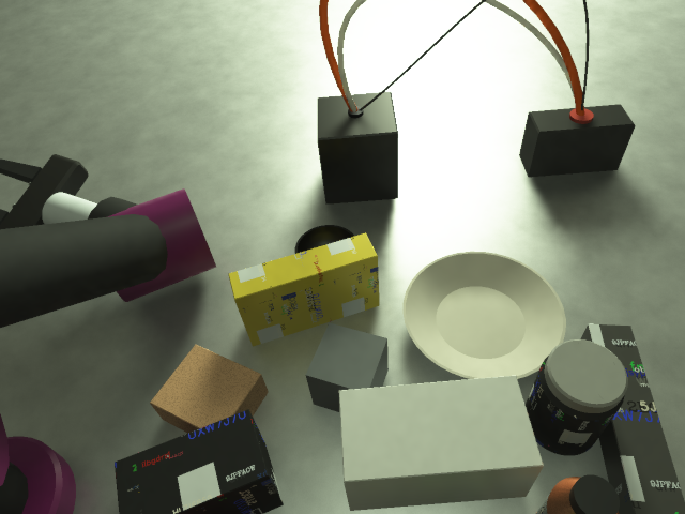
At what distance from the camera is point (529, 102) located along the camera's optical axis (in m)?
0.867

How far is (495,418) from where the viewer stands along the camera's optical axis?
1.434 ft

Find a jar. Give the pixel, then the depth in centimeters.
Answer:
(576, 396), 41.8 centimeters

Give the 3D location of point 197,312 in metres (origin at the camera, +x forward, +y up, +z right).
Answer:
(0.632, -0.067, -0.176)

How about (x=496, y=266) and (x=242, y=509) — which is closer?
(x=242, y=509)

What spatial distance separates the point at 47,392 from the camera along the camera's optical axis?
1.888 ft

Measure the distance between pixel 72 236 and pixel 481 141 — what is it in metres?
0.592

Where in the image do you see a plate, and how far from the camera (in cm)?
(483, 315), 59.3 cm

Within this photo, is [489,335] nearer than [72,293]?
No

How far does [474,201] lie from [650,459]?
0.382 metres

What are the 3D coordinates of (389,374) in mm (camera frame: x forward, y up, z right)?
(558, -125, 50)

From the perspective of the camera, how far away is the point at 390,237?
2.263ft

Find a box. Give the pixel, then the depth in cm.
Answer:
(208,391), 51.6 cm

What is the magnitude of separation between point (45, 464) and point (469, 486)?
38.5cm

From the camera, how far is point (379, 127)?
0.661 m

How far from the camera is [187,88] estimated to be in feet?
3.226

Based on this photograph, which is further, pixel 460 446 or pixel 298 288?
pixel 298 288

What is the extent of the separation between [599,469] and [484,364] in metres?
0.138

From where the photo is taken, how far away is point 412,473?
413 millimetres

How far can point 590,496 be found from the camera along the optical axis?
0.366 meters
